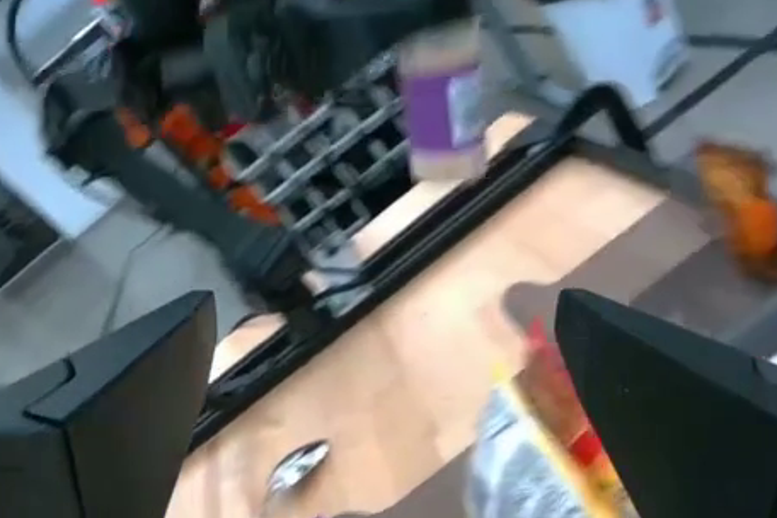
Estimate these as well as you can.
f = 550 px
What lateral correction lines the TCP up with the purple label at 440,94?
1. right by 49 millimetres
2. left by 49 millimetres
1

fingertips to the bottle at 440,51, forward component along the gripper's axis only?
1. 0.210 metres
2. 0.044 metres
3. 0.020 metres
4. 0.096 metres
1

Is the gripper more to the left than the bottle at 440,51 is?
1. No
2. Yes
2

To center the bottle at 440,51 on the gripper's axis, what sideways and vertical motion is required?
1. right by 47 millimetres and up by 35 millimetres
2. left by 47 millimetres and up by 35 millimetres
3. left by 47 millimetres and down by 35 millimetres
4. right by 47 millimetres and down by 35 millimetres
1

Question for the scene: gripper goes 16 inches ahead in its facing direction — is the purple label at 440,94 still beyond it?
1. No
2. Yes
1

